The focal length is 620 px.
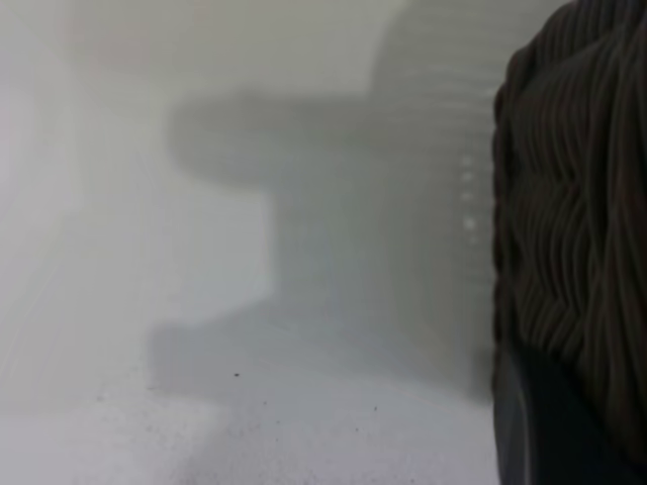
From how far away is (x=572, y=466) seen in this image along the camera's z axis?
0.280 feet

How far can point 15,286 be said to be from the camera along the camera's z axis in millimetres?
174

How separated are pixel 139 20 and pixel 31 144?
0.05 m

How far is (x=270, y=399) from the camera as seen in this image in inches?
7.32

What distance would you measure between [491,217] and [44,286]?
134 mm

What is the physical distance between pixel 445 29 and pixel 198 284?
0.11 metres

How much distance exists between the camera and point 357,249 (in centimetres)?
18.9

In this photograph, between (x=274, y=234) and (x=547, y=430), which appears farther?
(x=274, y=234)

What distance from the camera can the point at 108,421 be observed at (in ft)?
0.59

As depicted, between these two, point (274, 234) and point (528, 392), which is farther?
point (274, 234)

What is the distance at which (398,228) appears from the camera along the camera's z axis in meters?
0.19

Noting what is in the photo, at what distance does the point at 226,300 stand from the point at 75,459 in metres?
0.06

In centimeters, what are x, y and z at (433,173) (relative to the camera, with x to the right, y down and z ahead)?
(3.2, -2.4, 19.3)

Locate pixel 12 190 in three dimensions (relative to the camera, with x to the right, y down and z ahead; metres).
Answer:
(-0.088, -0.016, 0.173)

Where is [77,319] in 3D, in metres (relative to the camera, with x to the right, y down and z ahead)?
(-0.072, 0.020, 0.177)

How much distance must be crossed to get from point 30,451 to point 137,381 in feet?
0.11

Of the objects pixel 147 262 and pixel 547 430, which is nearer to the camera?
pixel 547 430

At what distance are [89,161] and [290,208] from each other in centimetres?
5.8

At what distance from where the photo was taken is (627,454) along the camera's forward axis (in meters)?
0.11

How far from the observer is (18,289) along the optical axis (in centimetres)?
17.4

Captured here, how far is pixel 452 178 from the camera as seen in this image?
194 millimetres
